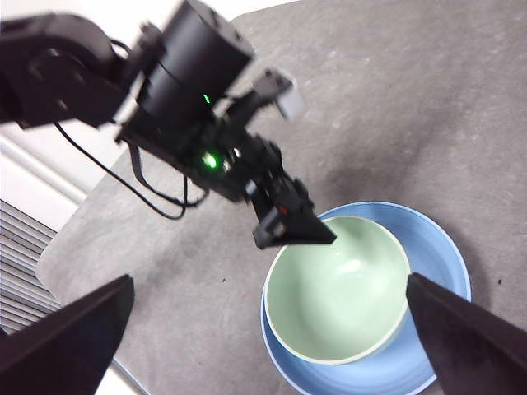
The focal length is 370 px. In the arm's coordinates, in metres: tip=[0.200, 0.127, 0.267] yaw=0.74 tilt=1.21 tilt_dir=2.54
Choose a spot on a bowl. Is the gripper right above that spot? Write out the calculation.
Bowl: at (338, 297)
Going straight down, the gripper lands: below the image
Gap right in the image ≈ -0.059 m
Gap up in the image ≈ 0.122 m
Image right, in the arm's axes = (cos(yaw), sin(yaw)) = (cos(0.74), sin(0.74)) = (0.738, 0.674)
Image up, in the arm's axes = (-sin(yaw), cos(yaw)) = (-0.674, 0.738)
Move = gap right · image right + gap up · image up = -0.059 · (0.738, 0.674) + 0.122 · (-0.674, 0.738) = (-0.126, 0.050) m
New position = tip + move = (0.200, 0.127) + (-0.126, 0.050) = (0.074, 0.177) m
Distance to move = √((-0.126)² + 0.050²) = 0.136 m
Lined up (within 0.02 m)? 0.136 ≥ 0.02, so no
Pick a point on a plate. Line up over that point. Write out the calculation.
Plate: at (440, 263)
Going straight down, the gripper lands: below the image
Gap right in the image ≈ 0.041 m
Gap up in the image ≈ 0.129 m
Image right, in the arm's axes = (cos(yaw), sin(yaw)) = (cos(0.74), sin(0.74)) = (0.738, 0.674)
Image up, in the arm's axes = (-sin(yaw), cos(yaw)) = (-0.674, 0.738)
Move = gap right · image right + gap up · image up = 0.041 · (0.738, 0.674) + 0.129 · (-0.674, 0.738) = (-0.057, 0.123) m
New position = tip + move = (0.200, 0.127) + (-0.057, 0.123) = (0.143, 0.250) m
Distance to move = √((-0.057)² + 0.123²) = 0.136 m
Already lined up (within 0.02 m)? 0.136 ≥ 0.02, so no
